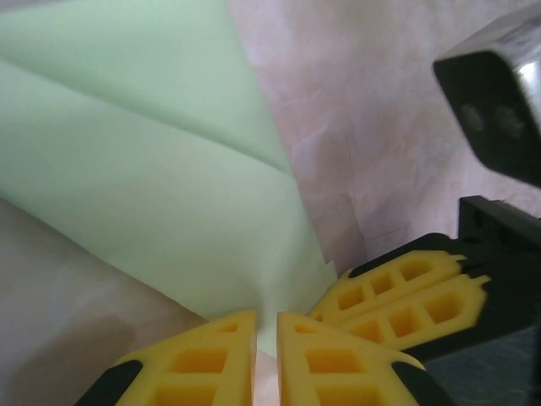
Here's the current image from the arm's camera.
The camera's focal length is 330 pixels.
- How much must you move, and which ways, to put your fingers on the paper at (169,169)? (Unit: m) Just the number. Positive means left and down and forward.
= 0.025, -0.043, 0.010
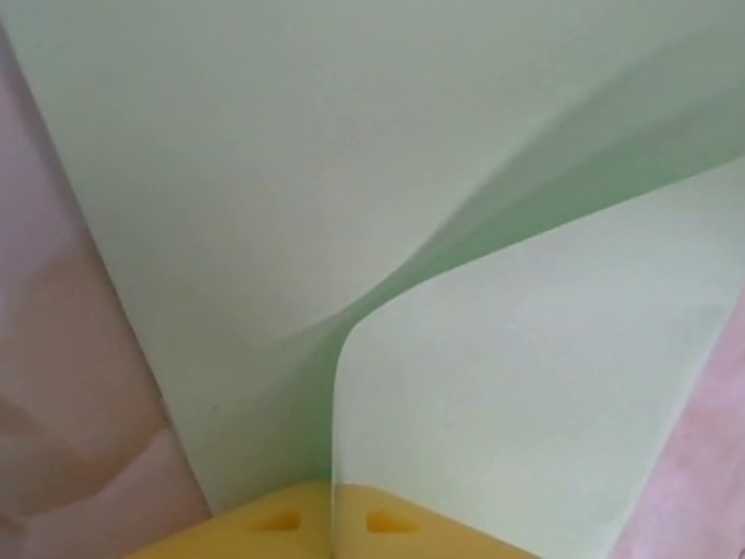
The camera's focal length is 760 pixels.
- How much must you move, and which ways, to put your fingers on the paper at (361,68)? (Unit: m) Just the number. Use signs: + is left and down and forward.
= -0.003, -0.053, 0.015
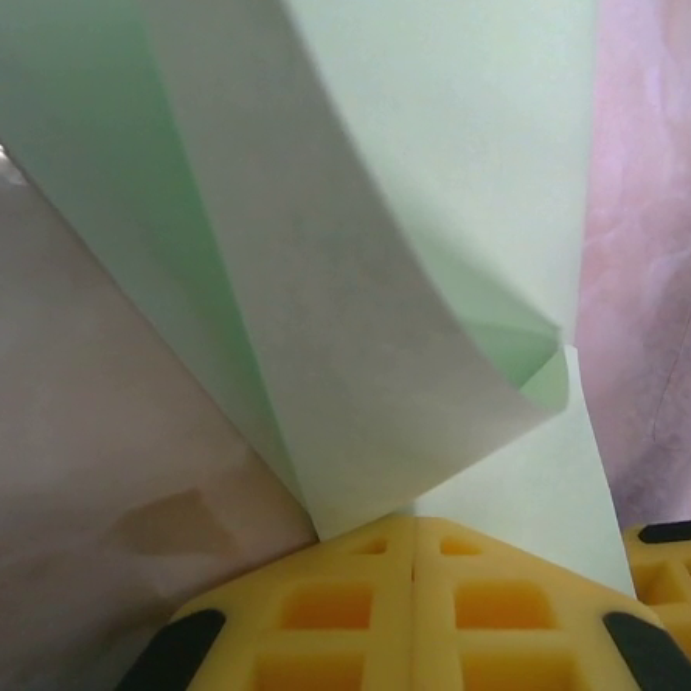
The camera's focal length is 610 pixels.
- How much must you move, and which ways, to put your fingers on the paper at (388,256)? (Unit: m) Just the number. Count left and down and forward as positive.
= 0.003, -0.050, -0.008
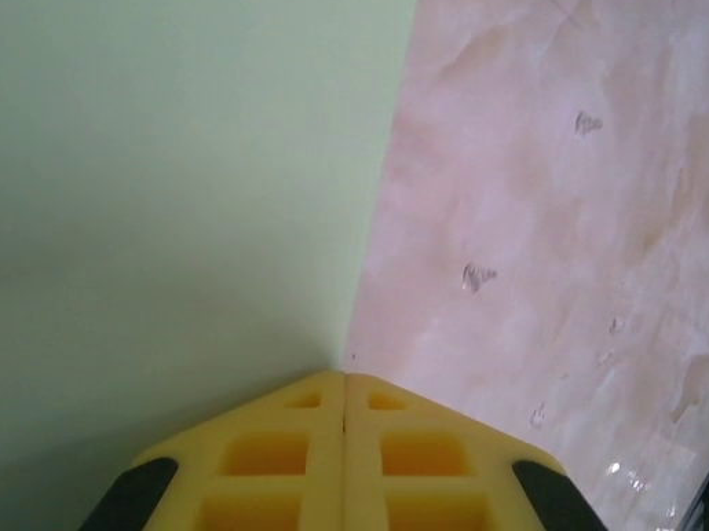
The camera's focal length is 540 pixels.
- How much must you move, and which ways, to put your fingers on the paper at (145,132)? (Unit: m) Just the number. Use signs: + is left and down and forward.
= 0.025, -0.050, -0.004
